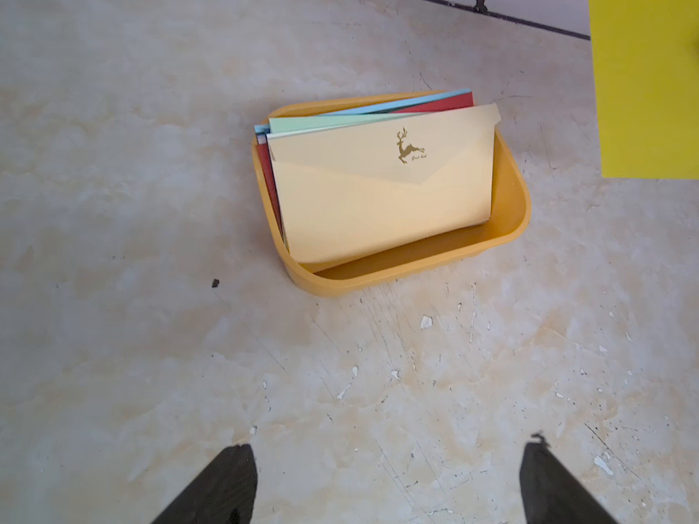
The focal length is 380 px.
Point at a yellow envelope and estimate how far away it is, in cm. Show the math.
Position in the image: (380, 185)
Edge pixels: (383, 121), (399, 244)
Size in pixels = sqrt((399 - 383)^2 + (244 - 121)^2) = 124 px
Actual size: about 10.4 cm
Depth = focal length * actual size / size in pixels = 380 * 10.4 / 124 = 31.9 cm
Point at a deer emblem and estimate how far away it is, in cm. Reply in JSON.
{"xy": [402, 150], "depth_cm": 32.5}
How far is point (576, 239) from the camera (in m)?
0.448
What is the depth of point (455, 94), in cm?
38.0
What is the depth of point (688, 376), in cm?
41.4
